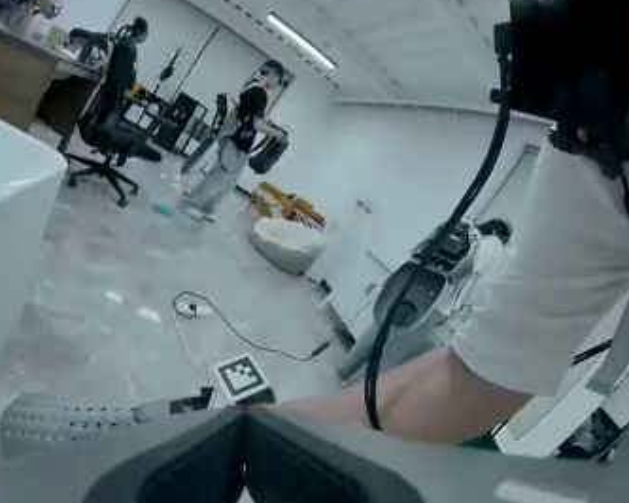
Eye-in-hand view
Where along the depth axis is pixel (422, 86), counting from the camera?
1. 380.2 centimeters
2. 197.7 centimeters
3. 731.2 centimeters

1

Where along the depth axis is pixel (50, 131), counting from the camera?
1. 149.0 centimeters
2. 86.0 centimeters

1

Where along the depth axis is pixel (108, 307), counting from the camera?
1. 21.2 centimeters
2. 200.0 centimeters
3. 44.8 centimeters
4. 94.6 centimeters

4

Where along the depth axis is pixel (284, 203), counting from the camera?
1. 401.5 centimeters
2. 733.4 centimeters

1

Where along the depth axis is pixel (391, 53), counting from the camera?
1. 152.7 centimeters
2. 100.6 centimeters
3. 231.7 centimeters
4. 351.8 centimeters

4

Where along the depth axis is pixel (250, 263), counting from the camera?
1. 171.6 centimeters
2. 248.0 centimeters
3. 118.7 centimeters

2

